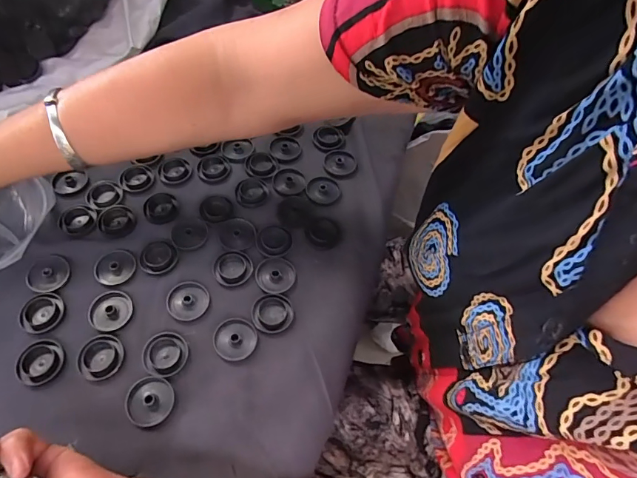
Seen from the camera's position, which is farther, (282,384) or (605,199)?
(282,384)

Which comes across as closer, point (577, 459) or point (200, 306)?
point (577, 459)

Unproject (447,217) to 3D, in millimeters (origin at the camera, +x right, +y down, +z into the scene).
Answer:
(88, -14, 295)

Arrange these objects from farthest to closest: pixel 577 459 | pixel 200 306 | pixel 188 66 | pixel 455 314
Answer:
pixel 200 306, pixel 455 314, pixel 188 66, pixel 577 459

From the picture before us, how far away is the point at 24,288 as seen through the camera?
31.3 centimetres

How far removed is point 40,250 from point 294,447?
0.853 ft

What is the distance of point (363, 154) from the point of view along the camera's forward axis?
0.429 meters

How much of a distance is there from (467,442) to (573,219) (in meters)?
0.168

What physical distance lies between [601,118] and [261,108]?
0.191 m

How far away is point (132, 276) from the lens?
0.335 metres

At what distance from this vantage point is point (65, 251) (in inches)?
13.29

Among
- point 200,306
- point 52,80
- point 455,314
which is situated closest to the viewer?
point 455,314

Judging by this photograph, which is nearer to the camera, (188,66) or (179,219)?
(188,66)

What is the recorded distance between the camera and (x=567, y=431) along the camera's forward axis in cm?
19.5

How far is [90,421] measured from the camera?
0.274 meters

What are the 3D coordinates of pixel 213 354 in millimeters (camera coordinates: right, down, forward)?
(-81, 88, 311)

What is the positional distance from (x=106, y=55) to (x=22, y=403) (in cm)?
36.9

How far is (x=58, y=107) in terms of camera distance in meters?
0.275

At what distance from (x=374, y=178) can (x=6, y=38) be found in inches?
17.46

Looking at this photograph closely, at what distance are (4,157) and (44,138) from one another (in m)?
0.031

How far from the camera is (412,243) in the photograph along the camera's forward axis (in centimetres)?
33.6

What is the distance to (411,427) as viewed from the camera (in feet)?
1.212

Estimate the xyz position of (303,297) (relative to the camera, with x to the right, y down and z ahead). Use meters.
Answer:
(-0.013, 0.048, 0.341)
